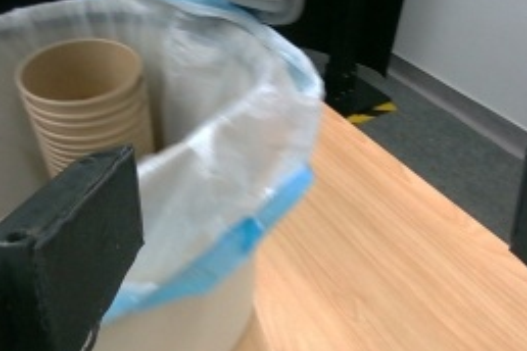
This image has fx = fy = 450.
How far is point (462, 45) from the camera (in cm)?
159.9
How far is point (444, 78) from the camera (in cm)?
171.5
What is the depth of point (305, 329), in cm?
37.6
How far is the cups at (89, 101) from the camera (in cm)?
27.0
